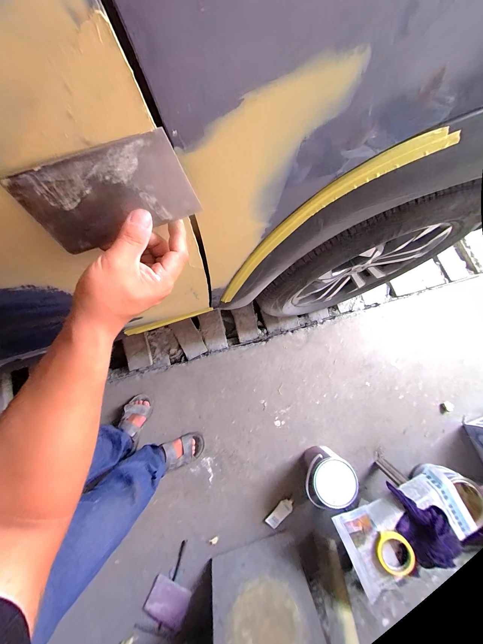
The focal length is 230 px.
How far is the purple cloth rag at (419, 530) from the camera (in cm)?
68.2
